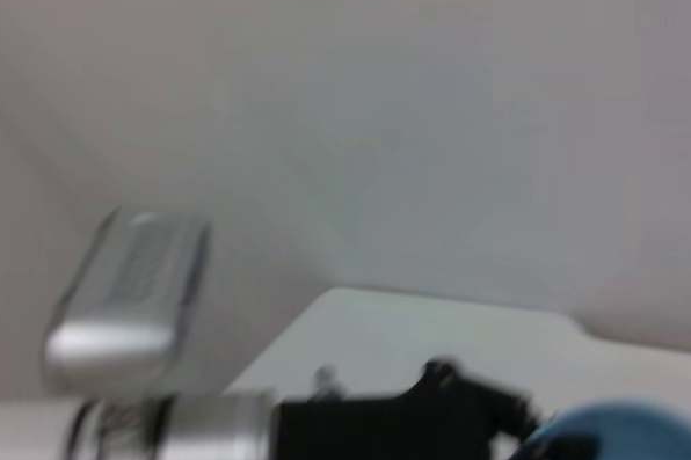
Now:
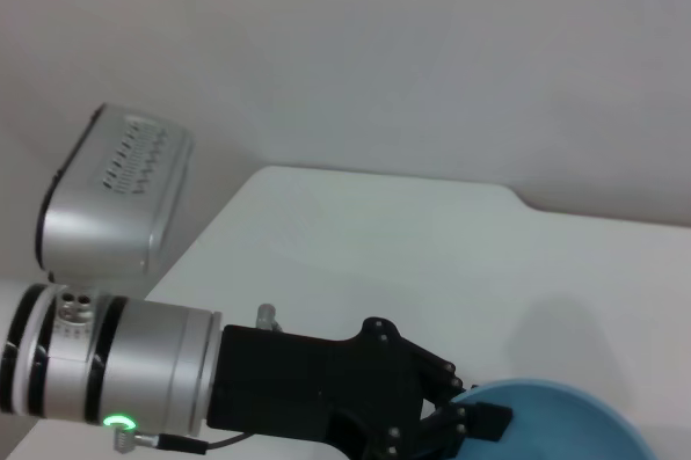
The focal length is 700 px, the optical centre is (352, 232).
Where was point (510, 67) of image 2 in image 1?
[559, 200]
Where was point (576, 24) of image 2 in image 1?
[620, 162]
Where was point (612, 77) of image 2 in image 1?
[657, 212]
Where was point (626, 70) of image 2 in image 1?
[670, 205]
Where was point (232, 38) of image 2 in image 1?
[302, 167]
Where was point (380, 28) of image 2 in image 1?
[437, 161]
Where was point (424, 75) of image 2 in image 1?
[477, 205]
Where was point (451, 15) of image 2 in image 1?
[503, 151]
